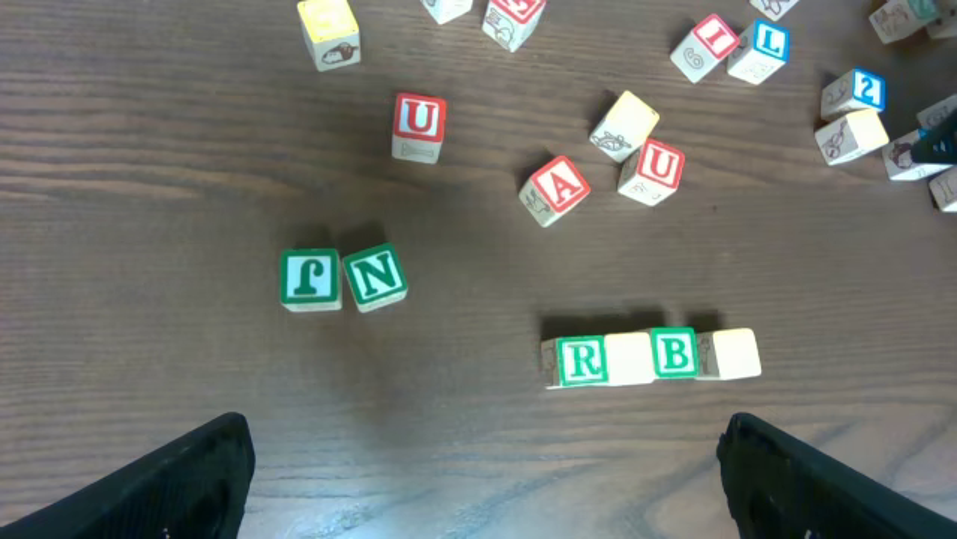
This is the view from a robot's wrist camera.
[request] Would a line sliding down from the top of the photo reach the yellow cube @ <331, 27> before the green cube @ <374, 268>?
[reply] Yes
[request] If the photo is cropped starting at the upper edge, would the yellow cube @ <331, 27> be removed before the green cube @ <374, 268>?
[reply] Yes
